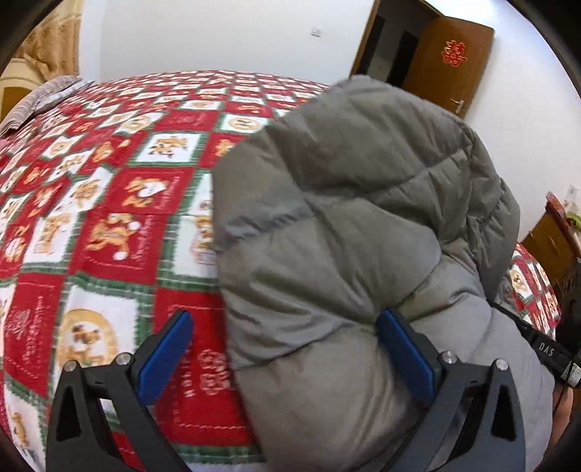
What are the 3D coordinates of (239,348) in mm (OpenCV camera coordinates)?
(-20, 45, 91)

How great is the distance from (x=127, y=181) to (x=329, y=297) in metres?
0.229

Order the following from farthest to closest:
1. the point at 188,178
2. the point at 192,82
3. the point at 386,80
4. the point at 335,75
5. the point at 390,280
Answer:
1. the point at 386,80
2. the point at 335,75
3. the point at 192,82
4. the point at 188,178
5. the point at 390,280

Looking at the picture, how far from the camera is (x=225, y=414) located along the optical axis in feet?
0.303

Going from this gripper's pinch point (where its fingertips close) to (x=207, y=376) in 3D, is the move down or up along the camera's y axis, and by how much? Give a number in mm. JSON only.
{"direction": "down", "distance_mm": 38}

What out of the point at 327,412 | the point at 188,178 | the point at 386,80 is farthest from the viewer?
the point at 386,80

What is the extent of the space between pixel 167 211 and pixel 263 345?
0.147 meters

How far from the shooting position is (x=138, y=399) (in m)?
0.044

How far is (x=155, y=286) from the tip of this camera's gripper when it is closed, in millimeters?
87

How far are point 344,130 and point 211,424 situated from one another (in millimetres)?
170

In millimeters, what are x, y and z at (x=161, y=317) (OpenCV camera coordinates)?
(-77, 44, 120)

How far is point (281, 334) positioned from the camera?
3.48 inches

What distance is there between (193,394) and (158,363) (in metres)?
0.046

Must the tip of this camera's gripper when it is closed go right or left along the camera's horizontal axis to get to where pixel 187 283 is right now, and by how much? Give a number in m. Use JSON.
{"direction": "left", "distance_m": 0.065}

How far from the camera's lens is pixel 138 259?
0.139 meters

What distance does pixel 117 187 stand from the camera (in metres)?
0.179

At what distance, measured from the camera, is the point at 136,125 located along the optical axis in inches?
10.41

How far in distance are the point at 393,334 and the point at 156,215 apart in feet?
0.632

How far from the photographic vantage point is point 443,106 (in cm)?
140.2

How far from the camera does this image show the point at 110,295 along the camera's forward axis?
11.5cm

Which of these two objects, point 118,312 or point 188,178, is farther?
point 188,178

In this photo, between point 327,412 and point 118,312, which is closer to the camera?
point 327,412

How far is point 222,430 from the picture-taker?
0.280 ft

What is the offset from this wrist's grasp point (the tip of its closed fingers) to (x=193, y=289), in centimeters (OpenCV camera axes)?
(-6.0, -0.7, 0.7)

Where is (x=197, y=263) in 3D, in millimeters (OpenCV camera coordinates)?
(-62, 12, 151)

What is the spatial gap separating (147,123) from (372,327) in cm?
40.1
